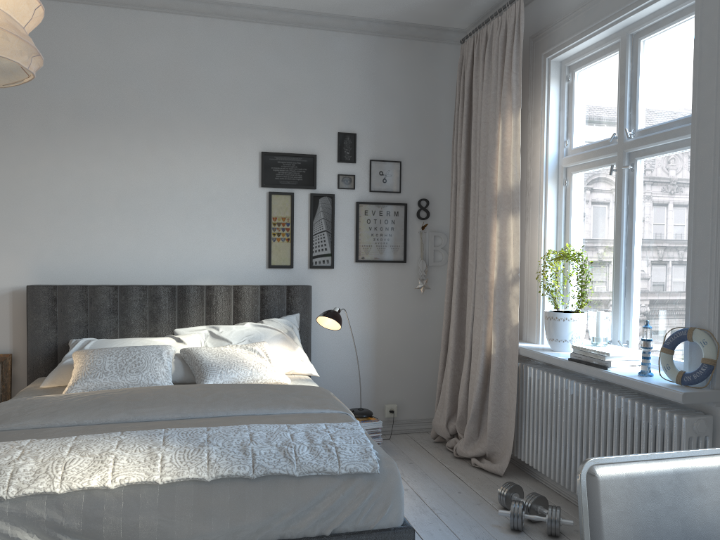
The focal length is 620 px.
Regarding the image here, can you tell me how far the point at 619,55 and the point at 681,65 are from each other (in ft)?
1.37

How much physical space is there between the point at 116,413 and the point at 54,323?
138 centimetres

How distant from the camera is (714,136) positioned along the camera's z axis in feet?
7.72

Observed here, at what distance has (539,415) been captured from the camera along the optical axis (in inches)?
130

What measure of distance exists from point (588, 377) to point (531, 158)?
1299 mm

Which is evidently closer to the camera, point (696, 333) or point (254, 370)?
point (696, 333)

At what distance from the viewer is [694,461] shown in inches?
56.1

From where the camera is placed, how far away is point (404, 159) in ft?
14.3

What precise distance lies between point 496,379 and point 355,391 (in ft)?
3.75

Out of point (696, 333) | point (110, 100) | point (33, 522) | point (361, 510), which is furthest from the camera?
point (110, 100)

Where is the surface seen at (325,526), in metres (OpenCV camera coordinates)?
(-0.11, 0.80, 2.04)

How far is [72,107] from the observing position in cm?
379

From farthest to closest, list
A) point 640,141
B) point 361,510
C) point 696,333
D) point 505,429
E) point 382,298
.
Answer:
point 382,298
point 505,429
point 640,141
point 696,333
point 361,510

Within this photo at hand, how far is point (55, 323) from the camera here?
3.66 meters

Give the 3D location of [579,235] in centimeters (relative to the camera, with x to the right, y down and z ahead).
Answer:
(120, -25, 341)

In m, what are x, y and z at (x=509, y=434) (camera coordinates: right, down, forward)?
(0.84, 0.86, 3.52)

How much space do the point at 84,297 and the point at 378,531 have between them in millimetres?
2455

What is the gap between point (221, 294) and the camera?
3899 millimetres

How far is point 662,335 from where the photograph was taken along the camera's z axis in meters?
2.81

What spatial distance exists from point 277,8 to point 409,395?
8.98 feet

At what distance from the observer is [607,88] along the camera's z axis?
319cm

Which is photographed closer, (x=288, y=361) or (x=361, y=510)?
(x=361, y=510)
